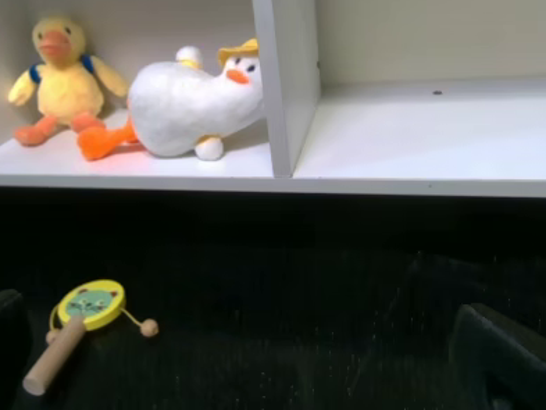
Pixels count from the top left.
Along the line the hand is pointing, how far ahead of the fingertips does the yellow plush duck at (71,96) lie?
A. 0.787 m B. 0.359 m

B

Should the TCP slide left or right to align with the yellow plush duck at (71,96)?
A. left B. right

A

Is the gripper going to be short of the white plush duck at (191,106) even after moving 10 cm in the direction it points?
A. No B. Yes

B

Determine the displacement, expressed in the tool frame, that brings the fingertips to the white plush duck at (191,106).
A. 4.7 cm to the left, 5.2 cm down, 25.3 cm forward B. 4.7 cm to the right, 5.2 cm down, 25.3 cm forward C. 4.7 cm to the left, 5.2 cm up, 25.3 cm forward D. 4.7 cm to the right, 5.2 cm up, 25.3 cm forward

A

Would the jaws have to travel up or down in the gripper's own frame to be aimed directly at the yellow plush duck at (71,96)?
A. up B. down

B

